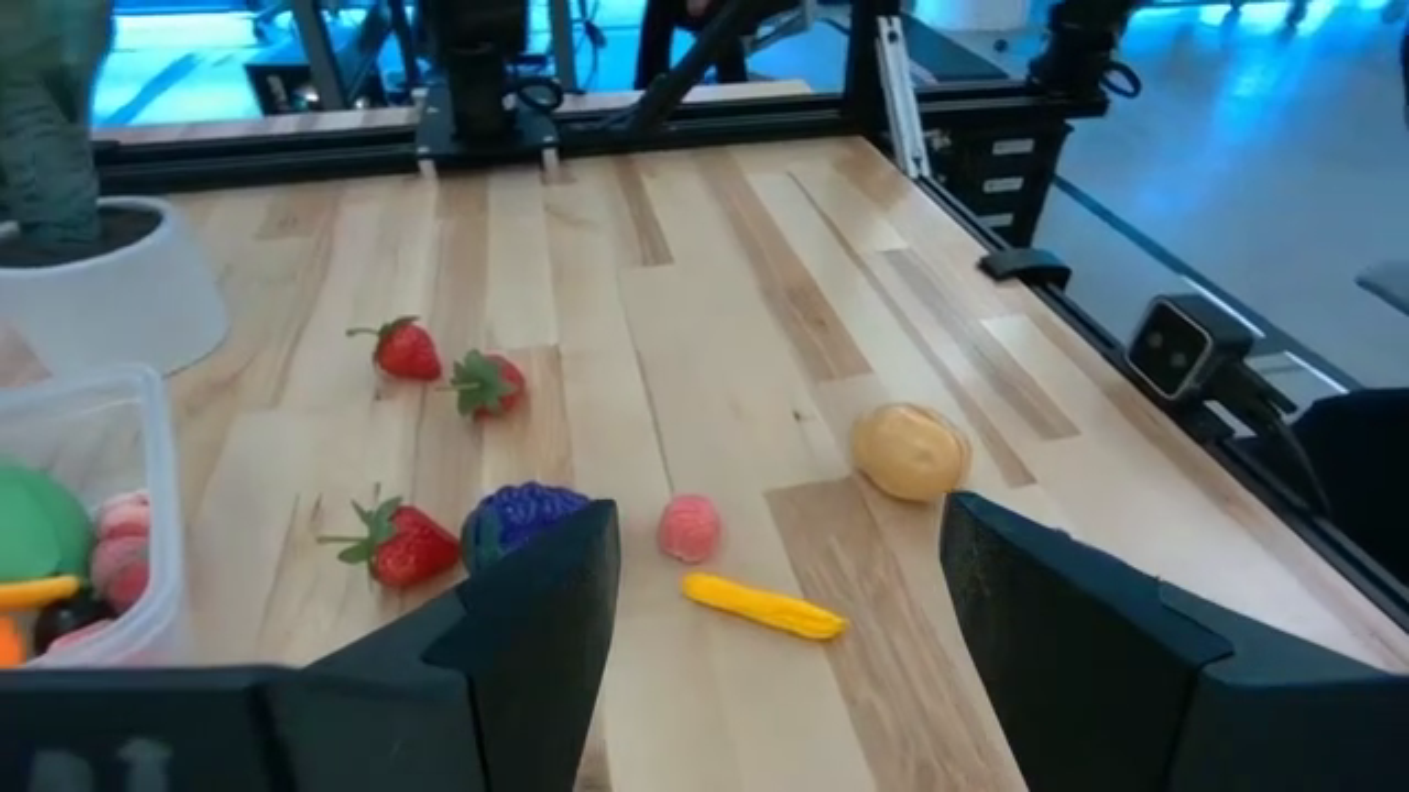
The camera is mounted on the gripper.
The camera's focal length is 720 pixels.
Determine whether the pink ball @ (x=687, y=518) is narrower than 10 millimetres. no
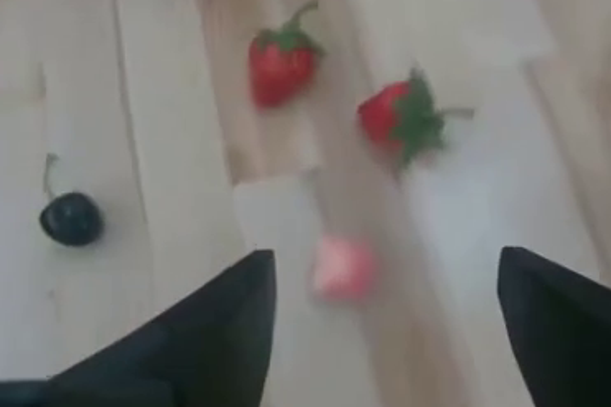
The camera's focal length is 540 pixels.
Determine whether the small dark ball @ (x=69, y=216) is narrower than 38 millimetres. yes
